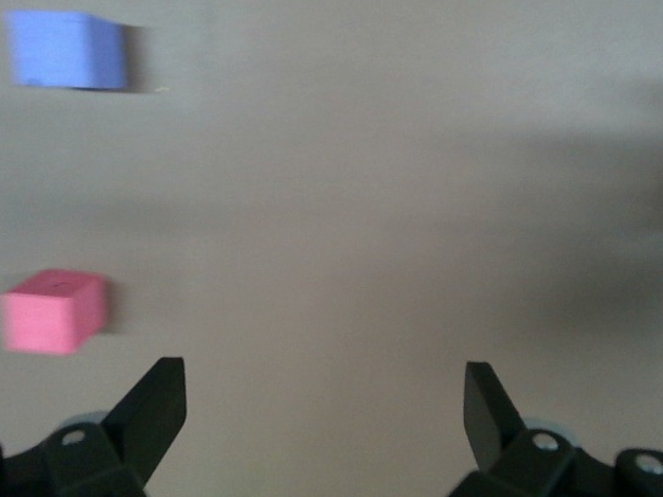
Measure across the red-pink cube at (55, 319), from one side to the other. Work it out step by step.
Physical size ~ 8.4 cm
Opposite edges: (55, 270), (55, 354)
Apparent size = 354 - 270 = 84 px
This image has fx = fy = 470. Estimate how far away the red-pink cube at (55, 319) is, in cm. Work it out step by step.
Distance = focal length * physical size / apparent size = 470 * 8.4 / 84 = 47.0 cm
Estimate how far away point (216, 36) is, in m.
0.44
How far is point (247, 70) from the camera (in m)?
0.44
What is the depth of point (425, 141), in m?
0.46
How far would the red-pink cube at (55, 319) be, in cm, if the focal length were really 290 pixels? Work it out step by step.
Distance = focal length * physical size / apparent size = 290 * 8.4 / 84 = 29.0 cm
